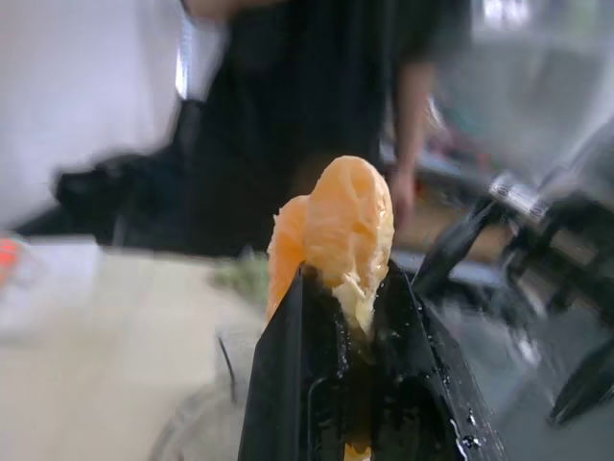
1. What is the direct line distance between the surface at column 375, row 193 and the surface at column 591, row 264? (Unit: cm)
14.0
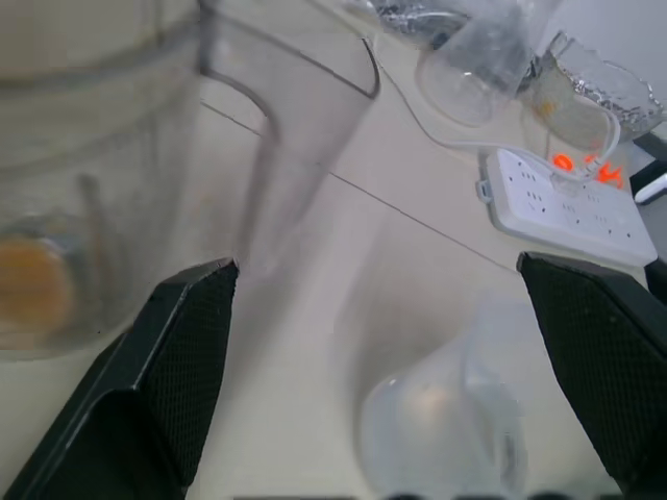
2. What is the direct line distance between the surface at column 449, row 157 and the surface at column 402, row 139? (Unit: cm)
5.5
